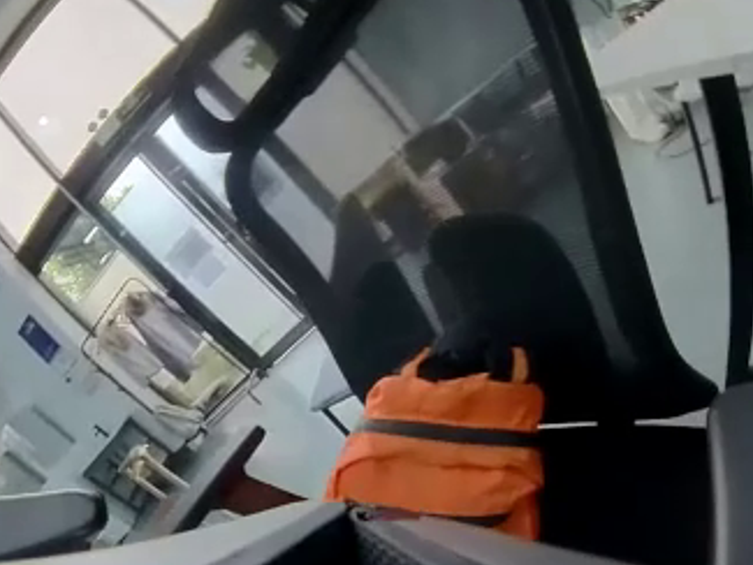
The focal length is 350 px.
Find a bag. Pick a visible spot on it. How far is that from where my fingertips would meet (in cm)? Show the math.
Where the fingertips would meet: pixel (323, 491), depth ≈ 10.7 cm
Bag: pixel (434, 448), depth ≈ 30.4 cm
Ahead = object depth − fingertip depth = 30.4 − 10.7 = 19.7 cm
Right of the fingertips ≈ 8.7 cm
Down from the fingertips ≈ 5.8 cm
Straight-line distance = √(ahead² + right² + down²) = √(19.7² + 8.7² + 5.8²) = 22.3 cm
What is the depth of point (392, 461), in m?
0.314
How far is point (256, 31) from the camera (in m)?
0.332
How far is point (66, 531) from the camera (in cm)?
14.7
